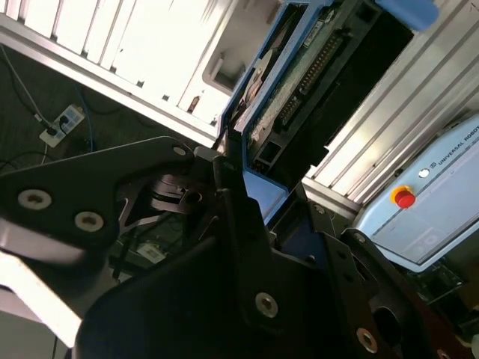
grip width for the red button - 2.8 cm.
the red button distance from lens - 47.7 cm.
